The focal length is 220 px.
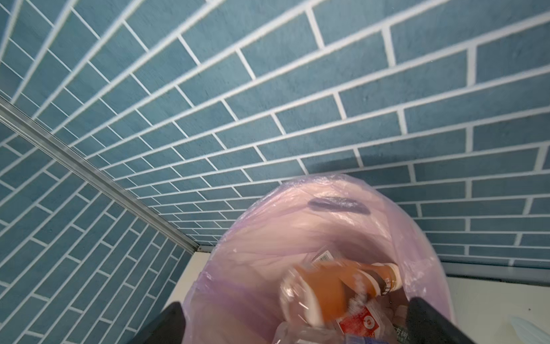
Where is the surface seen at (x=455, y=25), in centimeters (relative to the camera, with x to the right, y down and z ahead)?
(15.3, -11.6, 18.4)

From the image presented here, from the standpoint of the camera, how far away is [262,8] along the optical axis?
231mm

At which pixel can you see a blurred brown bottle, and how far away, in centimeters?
[329, 292], 20.1 centimeters

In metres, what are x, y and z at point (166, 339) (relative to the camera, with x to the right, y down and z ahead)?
(-0.040, 0.059, 0.086)

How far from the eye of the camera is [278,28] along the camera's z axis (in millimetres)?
238

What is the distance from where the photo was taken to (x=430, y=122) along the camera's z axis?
245 mm

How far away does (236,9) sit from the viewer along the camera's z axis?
0.788 feet

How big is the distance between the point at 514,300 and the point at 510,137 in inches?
10.87

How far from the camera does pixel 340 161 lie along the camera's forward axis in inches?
13.16

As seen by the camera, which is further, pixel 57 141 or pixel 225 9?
pixel 57 141

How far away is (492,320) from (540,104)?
318mm

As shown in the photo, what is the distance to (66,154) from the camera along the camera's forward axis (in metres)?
0.634

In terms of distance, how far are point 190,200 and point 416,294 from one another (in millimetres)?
568

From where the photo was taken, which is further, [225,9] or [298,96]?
[298,96]

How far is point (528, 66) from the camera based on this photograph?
18.2 cm

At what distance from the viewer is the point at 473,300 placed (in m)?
0.346

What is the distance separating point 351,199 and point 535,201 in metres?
0.239

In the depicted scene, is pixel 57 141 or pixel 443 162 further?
pixel 57 141
